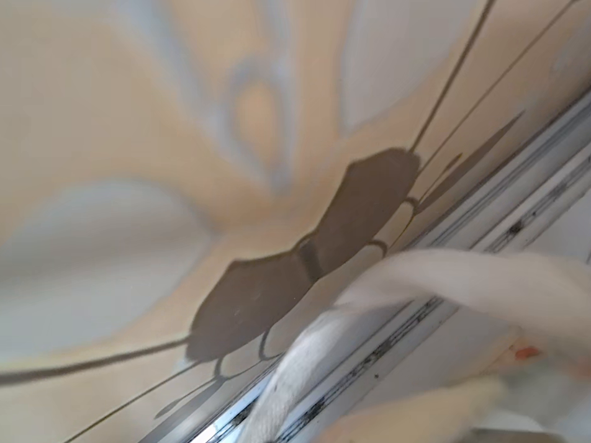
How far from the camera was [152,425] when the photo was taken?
0.849 feet

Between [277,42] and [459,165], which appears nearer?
[277,42]

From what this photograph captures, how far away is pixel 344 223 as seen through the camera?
0.206m

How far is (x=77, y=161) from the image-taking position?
69 mm

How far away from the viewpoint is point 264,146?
104 mm

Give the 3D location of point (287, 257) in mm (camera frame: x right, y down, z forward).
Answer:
(-3, 15, 185)

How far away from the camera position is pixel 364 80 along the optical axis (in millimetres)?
112

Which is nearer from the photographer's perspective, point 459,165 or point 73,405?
point 73,405

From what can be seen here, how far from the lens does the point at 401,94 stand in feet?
0.445

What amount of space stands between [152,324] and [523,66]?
0.690 feet

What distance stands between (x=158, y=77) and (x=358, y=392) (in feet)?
1.150

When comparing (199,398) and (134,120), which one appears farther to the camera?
(199,398)

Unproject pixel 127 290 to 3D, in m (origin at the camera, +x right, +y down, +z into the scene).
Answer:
(-0.045, 0.017, 0.112)

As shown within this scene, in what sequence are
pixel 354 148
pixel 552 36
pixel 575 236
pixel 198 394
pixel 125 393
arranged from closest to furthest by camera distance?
pixel 354 148 → pixel 125 393 → pixel 552 36 → pixel 198 394 → pixel 575 236

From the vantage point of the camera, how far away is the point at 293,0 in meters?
0.074

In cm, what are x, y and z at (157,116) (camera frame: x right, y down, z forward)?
(-2.4, -1.7, 7.4)

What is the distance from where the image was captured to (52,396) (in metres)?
0.129

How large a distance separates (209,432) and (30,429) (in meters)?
0.282

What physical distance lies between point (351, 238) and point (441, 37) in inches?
5.14

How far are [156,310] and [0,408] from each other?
45 mm

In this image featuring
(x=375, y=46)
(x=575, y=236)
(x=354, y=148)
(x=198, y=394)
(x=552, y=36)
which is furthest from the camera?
(x=575, y=236)

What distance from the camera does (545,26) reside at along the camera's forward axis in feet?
0.609
